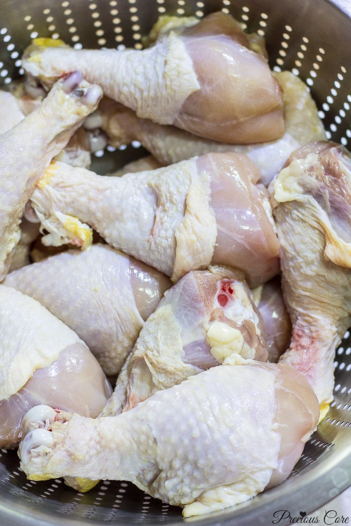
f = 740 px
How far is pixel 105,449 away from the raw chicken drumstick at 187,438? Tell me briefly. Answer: Somewhere around 3.9 centimetres.
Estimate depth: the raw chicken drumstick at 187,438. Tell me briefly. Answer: That's 31.7 centimetres.
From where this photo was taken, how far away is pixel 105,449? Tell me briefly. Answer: Somewhere near 32.8 centimetres.
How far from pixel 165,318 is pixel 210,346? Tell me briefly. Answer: Best guess: 2.8 centimetres.
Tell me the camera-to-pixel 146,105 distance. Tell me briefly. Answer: Somewhere near 39.6 centimetres.
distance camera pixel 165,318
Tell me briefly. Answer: The depth is 36.0 centimetres.
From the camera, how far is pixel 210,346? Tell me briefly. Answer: Estimated at 34.5 centimetres.
